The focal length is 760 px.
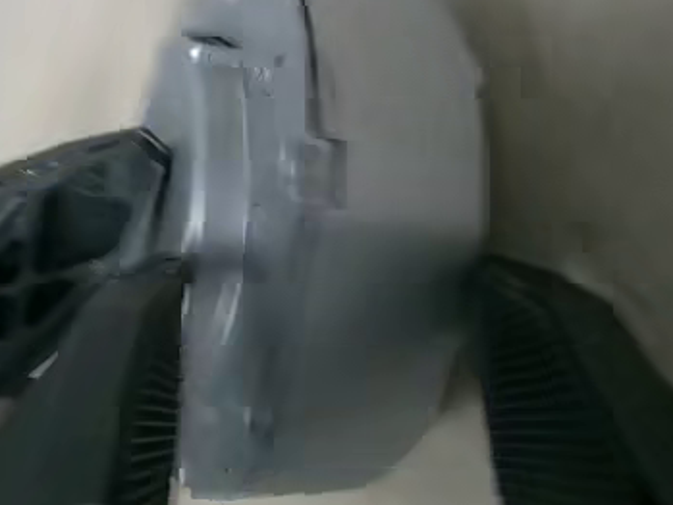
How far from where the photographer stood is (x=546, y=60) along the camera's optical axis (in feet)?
0.34

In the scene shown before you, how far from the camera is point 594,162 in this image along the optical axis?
0.10 metres

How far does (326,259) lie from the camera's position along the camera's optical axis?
89 millimetres

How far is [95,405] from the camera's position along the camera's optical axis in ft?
0.21

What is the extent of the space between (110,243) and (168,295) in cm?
4.0

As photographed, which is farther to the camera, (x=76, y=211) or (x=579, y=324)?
(x=76, y=211)

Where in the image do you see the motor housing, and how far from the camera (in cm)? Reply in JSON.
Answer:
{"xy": [388, 212], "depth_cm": 9.0}

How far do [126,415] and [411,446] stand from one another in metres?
0.05

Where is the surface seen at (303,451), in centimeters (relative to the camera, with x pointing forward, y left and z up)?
(10.1, 0.4, -2.6)

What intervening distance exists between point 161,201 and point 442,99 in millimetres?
47

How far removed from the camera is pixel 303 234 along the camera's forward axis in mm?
88

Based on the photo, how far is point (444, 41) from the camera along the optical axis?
10.1 centimetres

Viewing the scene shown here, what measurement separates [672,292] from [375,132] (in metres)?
0.04

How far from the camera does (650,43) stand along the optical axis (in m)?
0.09

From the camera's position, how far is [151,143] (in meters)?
0.12

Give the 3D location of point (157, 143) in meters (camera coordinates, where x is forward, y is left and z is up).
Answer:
(0.117, 0.028, 0.017)

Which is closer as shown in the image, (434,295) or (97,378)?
(97,378)

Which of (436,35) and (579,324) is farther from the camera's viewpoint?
(436,35)
